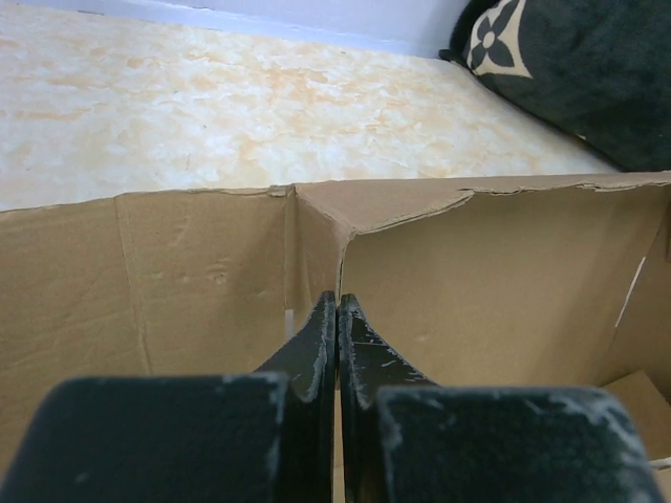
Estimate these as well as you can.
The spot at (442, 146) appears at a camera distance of 19.0in.
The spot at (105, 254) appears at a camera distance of 6.2in.
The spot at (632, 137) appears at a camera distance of 19.1in.
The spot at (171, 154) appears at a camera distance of 14.5in.
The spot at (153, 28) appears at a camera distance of 18.7in.
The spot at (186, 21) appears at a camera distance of 19.8in.
